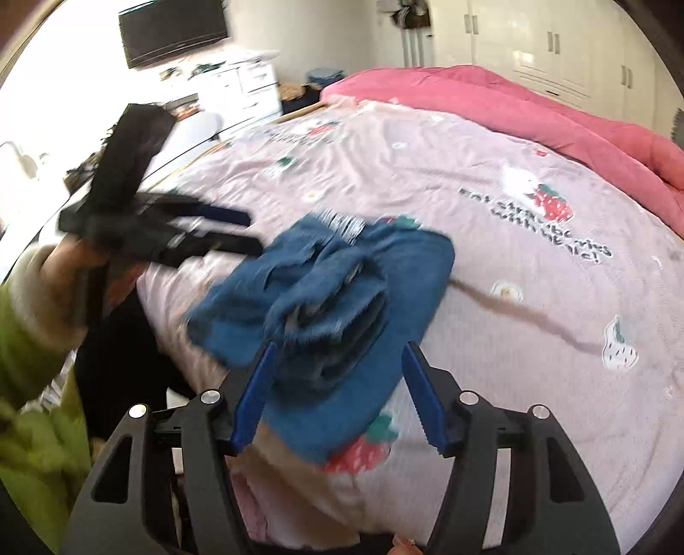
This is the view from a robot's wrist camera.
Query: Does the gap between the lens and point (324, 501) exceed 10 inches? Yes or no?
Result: no
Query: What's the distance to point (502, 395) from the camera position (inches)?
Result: 6.2
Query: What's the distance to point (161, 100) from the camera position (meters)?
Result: 1.010
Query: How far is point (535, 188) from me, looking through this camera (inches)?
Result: 13.2
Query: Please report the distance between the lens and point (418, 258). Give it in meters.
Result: 0.226
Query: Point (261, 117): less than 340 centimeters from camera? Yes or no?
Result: yes
